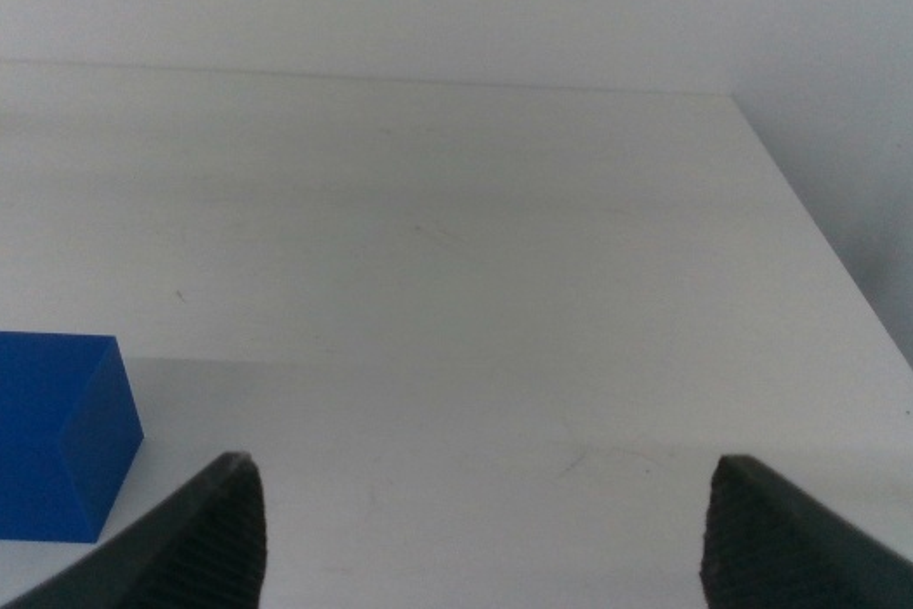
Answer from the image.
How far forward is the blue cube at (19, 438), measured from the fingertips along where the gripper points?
Approximately 10.9 cm

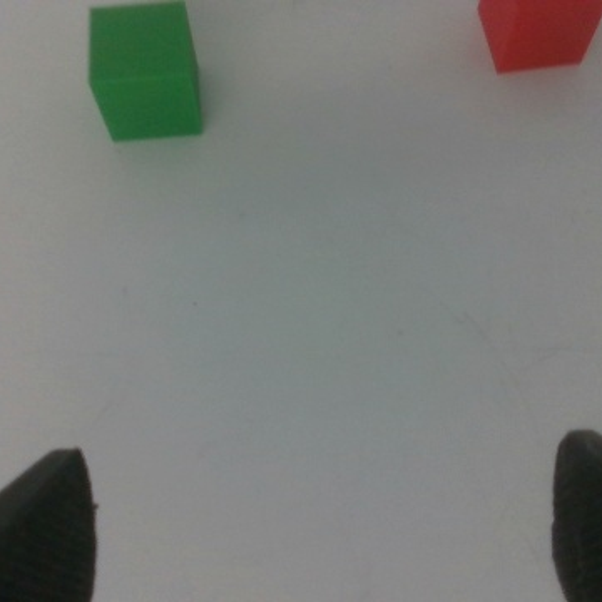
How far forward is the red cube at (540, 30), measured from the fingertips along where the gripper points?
Approximately 33.7 cm

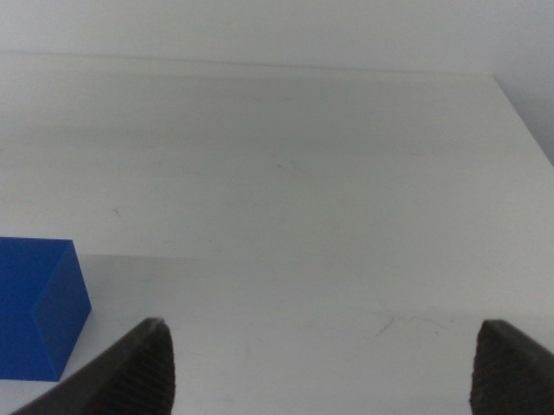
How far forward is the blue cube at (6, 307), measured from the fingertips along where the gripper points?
Approximately 10.9 cm

